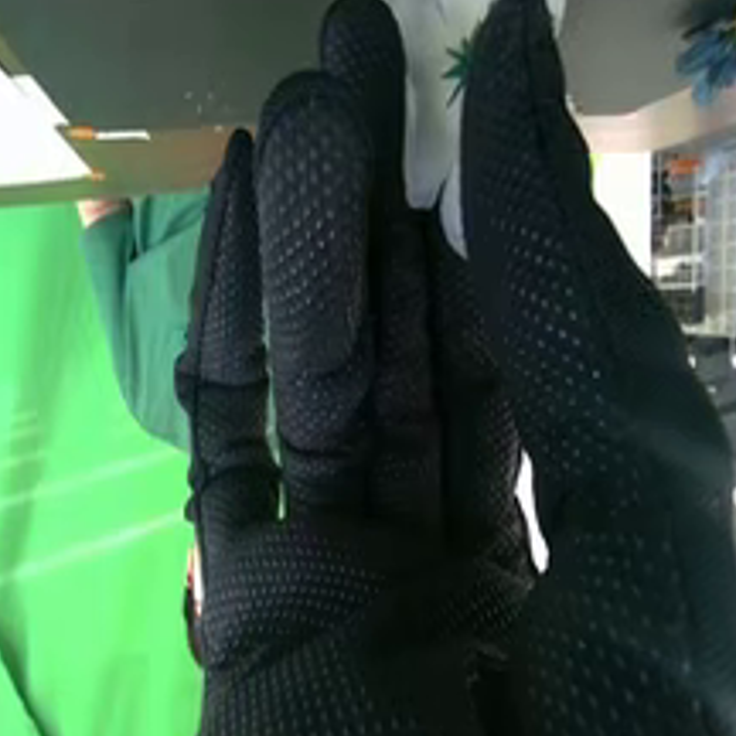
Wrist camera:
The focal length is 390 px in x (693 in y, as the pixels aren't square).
[request] Quick one: depth of the spot at pixel (63, 563)? Measure in metres.
[reply] The scene depth at the spot at pixel (63, 563) is 0.913 meters.
[request] How far is the spot at pixel (49, 516) from the spot at pixel (63, 563)? Measure in metres.
[reply] The spot at pixel (63, 563) lies at a distance from the spot at pixel (49, 516) of about 0.072 meters.
[request] depth from camera for the spot at pixel (172, 577)
Measure in metres.
[reply] Seen from the camera, the spot at pixel (172, 577) lies at a depth of 1.021 meters.
[request] Estimate the real-world distance between the spot at pixel (93, 155) and the spot at pixel (134, 318). Measure in metres.
[reply] The direct distance between the spot at pixel (93, 155) and the spot at pixel (134, 318) works out to 0.500 meters.
[request] Pick the nearer of the spot at pixel (8, 66) and the spot at pixel (93, 155).
[reply] Of the two, the spot at pixel (8, 66) and the spot at pixel (93, 155), the one nearest the camera is the spot at pixel (8, 66).
[request] Please tell me the depth of the spot at pixel (134, 318) as seen from the camera. Measure in metres.
[reply] The range from the camera to the spot at pixel (134, 318) is 0.636 meters.
[request] I'm wondering how far the spot at pixel (86, 662) is from the spot at pixel (8, 66). Measure in metres.
[reply] The distance of the spot at pixel (8, 66) from the spot at pixel (86, 662) is about 1.085 meters.
[request] how far away is the spot at pixel (86, 662) from the camera in this shot
Measure in metres.
[reply] The photo places the spot at pixel (86, 662) at a depth of 0.938 meters.
